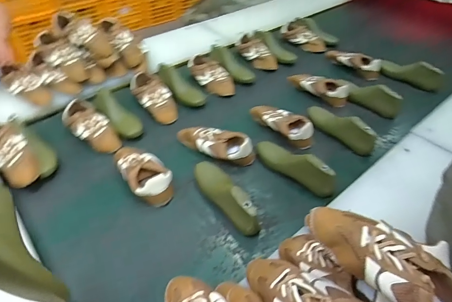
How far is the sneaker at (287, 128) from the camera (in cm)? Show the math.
Opposite edges: (252, 107), (311, 145)
Actual size across the view ≈ 22.8 cm
Size in pixels = √((311 - 252)² + (145 - 107)²) = 70 px
Focal length ≈ 310 px
Depth = focal length · actual size / size in pixels = 310 · 22.8 / 70 = 101.0 cm
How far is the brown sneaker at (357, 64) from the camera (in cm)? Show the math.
Opposite edges: (324, 53), (380, 71)
Actual size across the view ≈ 24.9 cm
Size in pixels = √((380 - 324)² + (71 - 53)²) = 59 px
Depth = focal length · actual size / size in pixels = 310 · 24.9 / 59 = 130.8 cm
